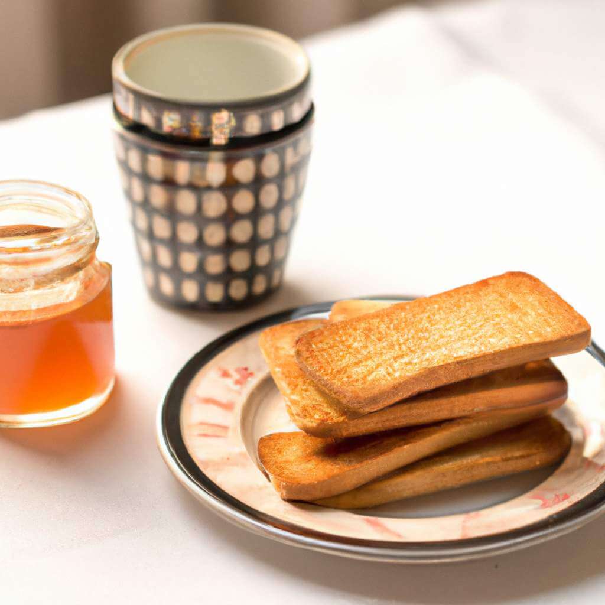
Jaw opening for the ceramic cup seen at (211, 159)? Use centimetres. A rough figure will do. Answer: ~8 centimetres
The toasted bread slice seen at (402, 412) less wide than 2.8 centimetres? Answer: no
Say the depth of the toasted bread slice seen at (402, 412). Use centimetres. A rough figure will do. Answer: ~45 centimetres
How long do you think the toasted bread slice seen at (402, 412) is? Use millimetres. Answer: ~97 millimetres
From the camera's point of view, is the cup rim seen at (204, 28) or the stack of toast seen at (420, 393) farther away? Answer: the cup rim
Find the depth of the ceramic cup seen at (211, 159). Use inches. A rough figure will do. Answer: ~20 inches
